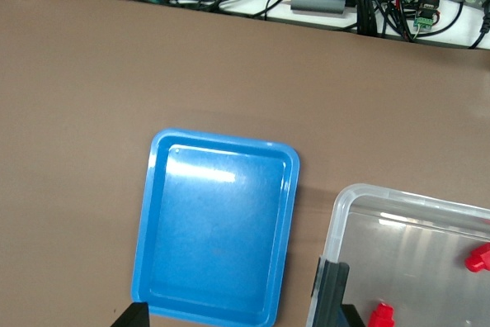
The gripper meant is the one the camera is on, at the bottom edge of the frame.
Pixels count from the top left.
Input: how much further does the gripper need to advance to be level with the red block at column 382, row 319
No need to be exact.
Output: ~14 inches
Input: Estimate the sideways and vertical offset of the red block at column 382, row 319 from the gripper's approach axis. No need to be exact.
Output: right by 8 inches, down by 7 inches
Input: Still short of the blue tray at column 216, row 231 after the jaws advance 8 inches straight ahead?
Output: yep
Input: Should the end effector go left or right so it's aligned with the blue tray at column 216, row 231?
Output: left
